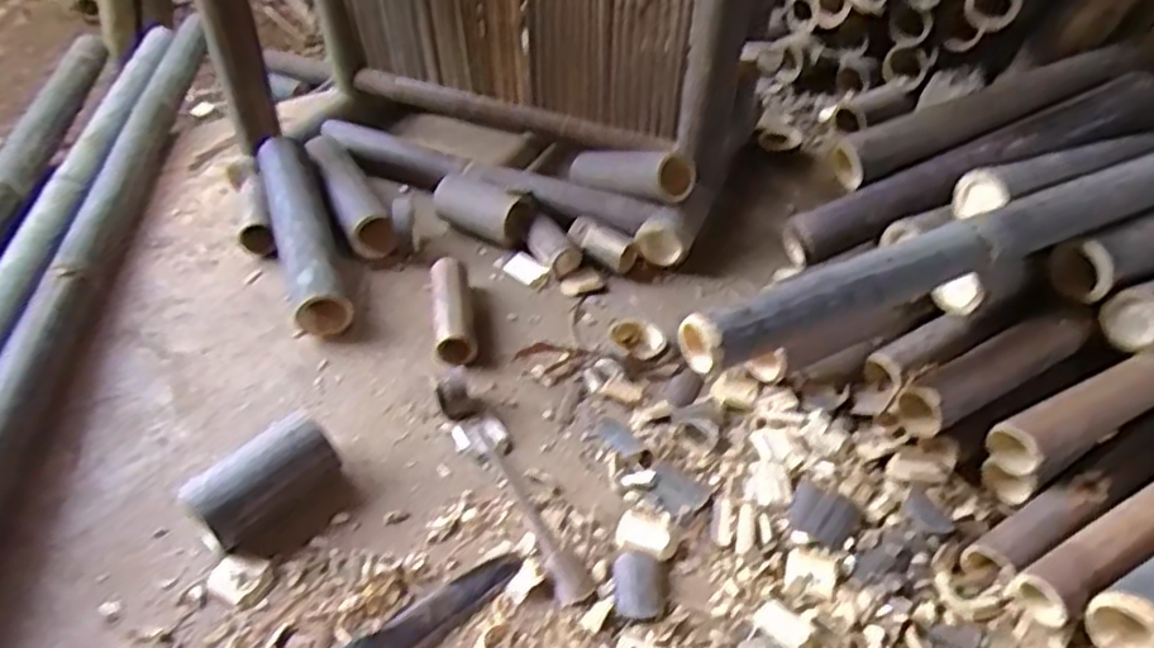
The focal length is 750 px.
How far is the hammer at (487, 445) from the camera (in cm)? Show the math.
Opposite edges: (441, 376), (586, 599)
True size parallel to the image plane ~ 28.5 cm
Size in the image = sqrt((586 - 441)**2 + (599 - 376)**2) = 266 px
Distance = focal length * true size / size in the image = 750 * 28.5 / 266 = 80.4 cm
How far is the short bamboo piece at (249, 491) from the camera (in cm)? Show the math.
Opposite edges: (194, 523), (326, 436)
True size parallel to the image plane ~ 16.4 cm
Size in the image = sqrt((326 - 194)**2 + (523 - 436)**2) = 158 px
Distance = focal length * true size / size in the image = 750 * 16.4 / 158 = 77.8 cm
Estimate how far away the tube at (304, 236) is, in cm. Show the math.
Opposite edges: (281, 136), (329, 337)
True size parallel to the image plane ~ 29.2 cm
Size in the image = sqrt((329 - 281)**2 + (337 - 136)**2) = 207 px
Distance = focal length * true size / size in the image = 750 * 29.2 / 207 = 105.8 cm
